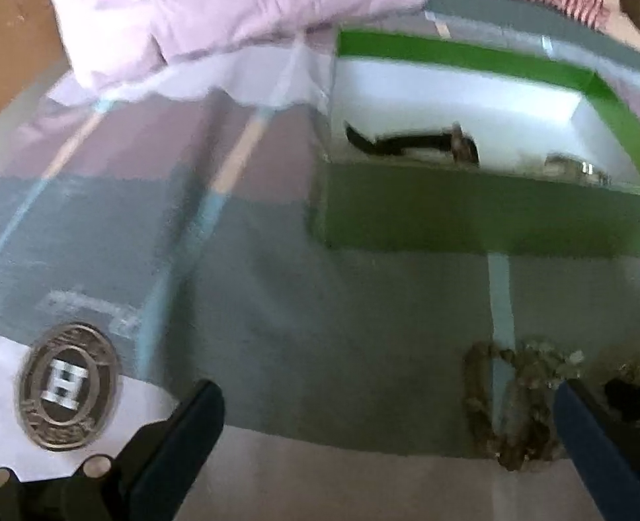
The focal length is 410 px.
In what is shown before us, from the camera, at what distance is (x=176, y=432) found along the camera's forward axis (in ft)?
0.285

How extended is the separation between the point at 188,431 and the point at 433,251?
207mm

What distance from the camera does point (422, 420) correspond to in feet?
0.636

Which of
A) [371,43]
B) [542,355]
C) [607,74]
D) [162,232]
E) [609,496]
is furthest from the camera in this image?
[607,74]

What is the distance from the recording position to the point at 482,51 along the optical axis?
1.082ft

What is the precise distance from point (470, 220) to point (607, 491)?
192 millimetres

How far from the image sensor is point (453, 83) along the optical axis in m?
0.357

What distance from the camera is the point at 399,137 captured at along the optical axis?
12.11 inches

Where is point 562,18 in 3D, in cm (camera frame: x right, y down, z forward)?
(51.1, -55.0, 66.5)

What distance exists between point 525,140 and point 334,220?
22.8 cm

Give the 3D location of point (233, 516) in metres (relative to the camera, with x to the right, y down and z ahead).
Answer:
(-0.046, 0.121, 0.164)

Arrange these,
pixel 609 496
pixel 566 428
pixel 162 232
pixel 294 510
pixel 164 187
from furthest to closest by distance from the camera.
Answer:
1. pixel 164 187
2. pixel 162 232
3. pixel 294 510
4. pixel 566 428
5. pixel 609 496

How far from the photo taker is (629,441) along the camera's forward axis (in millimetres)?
63

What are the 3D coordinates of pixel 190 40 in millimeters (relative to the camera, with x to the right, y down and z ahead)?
(-156, -247, 399)

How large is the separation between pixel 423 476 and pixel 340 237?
149 mm

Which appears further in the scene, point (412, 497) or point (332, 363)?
point (332, 363)

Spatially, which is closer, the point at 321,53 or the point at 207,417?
the point at 207,417

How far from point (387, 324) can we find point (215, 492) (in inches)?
5.22

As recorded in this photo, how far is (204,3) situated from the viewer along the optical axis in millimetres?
380

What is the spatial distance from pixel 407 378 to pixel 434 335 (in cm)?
3.2

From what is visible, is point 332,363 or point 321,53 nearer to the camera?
point 332,363

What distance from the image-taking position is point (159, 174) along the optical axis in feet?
1.001

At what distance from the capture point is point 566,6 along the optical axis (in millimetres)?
681
